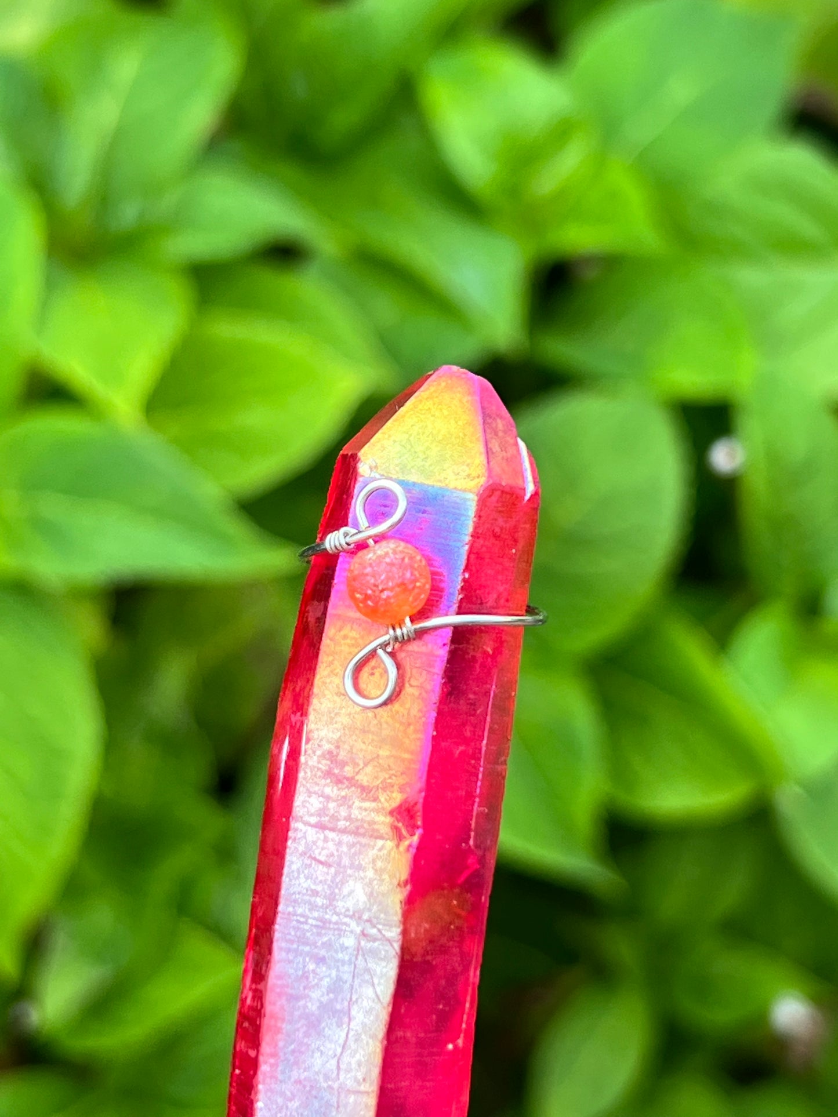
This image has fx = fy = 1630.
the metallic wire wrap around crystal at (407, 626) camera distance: 4.6 in.
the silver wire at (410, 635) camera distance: 4.6 in.
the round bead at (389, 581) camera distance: 4.5 in.
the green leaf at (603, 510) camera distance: 8.6 in.
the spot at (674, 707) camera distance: 9.1 in.
